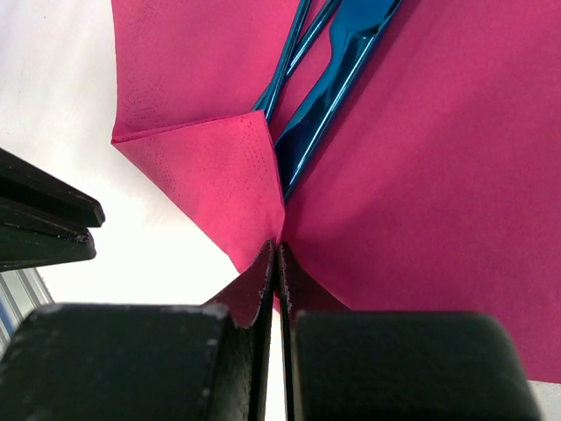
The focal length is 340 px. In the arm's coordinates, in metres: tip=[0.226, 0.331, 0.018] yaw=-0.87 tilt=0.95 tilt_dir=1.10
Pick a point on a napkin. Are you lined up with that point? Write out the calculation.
Napkin: pixel (438, 219)
Spot straight below the gripper: (279, 250)
Gap right in the picture ≈ 0.065 m
Gap up in the picture ≈ 0.015 m
Picture right, in the arm's axes = (cos(yaw), sin(yaw)) = (cos(-0.87), sin(-0.87)) = (0.645, -0.764)
Picture up, in the arm's axes = (-sin(yaw), cos(yaw)) = (0.764, 0.645)
Move = gap right · picture right + gap up · picture up = 0.065 · (0.645, -0.764) + 0.015 · (0.764, 0.645) = (0.053, -0.040) m
Goal = tip + move = (0.226, 0.331) + (0.053, -0.040) = (0.279, 0.291) m
Distance to move = √(0.053² + (-0.040)²) = 0.066 m
Lined up (within 0.02 m)? 0.066 ≥ 0.02, so no
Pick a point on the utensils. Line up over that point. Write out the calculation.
Utensils: pixel (329, 96)
Spot straight below the gripper: (279, 250)
Gap right in the picture ≈ 0.027 m
Gap up in the picture ≈ 0.061 m
Picture right, in the arm's axes = (cos(yaw), sin(yaw)) = (cos(-0.87), sin(-0.87)) = (0.645, -0.764)
Picture up, in the arm's axes = (-sin(yaw), cos(yaw)) = (0.764, 0.645)
Move = gap right · picture right + gap up · picture up = 0.027 · (0.645, -0.764) + 0.061 · (0.764, 0.645) = (0.064, 0.019) m
Goal = tip + move = (0.226, 0.331) + (0.064, 0.019) = (0.290, 0.350) m
Distance to move = √(0.064² + 0.019²) = 0.067 m
Lined up before the move (within 0.02 m)? 0.067 ≥ 0.02, so no
